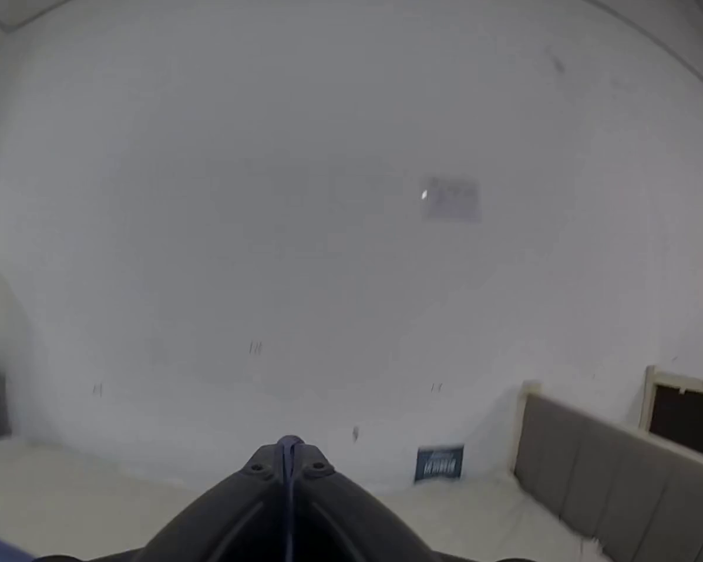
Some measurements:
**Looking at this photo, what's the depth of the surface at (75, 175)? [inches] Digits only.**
41.5

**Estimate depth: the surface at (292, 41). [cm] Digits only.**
118.1

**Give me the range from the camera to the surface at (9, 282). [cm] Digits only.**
97.6

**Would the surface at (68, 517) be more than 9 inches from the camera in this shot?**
Yes.

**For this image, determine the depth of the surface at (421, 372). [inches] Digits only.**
43.0

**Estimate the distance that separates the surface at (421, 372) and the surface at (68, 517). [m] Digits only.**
1.177

